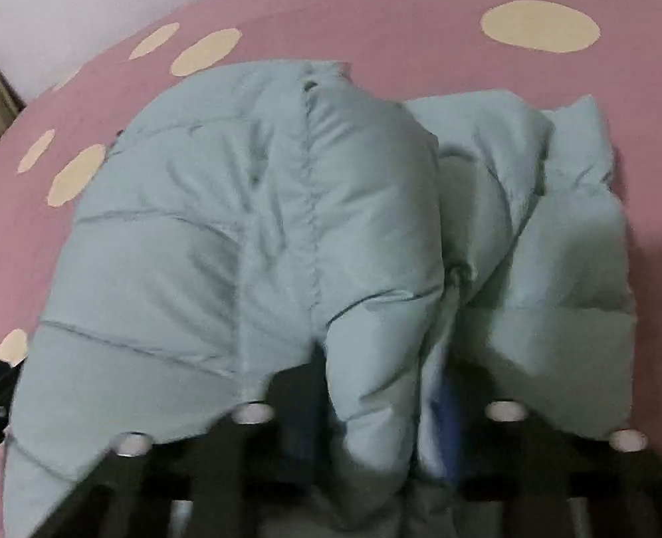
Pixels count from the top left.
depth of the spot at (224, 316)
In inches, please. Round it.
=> 5
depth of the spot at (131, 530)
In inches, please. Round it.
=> 2
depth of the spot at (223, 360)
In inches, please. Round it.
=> 5
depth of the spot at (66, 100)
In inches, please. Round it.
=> 25
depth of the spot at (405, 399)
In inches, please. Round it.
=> 4
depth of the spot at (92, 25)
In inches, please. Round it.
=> 27
